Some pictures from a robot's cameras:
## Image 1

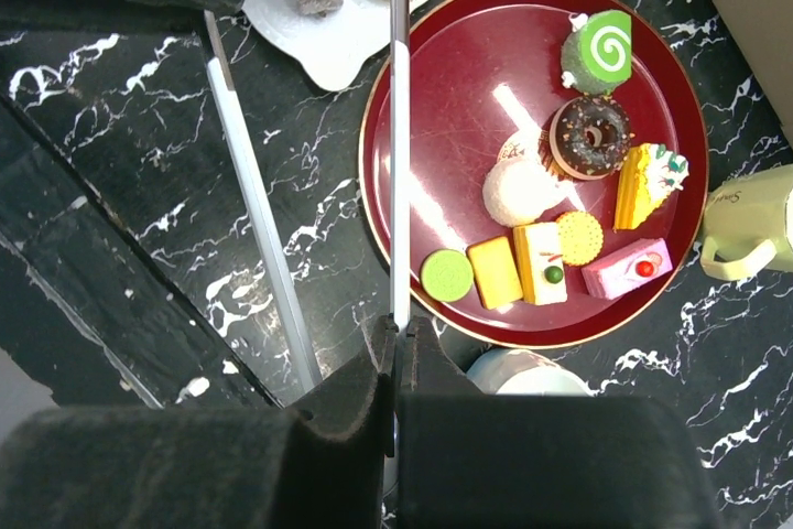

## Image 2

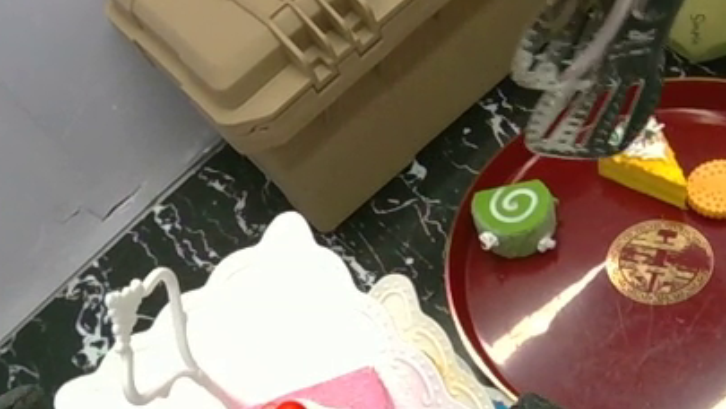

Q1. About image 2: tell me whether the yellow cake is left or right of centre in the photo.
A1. right

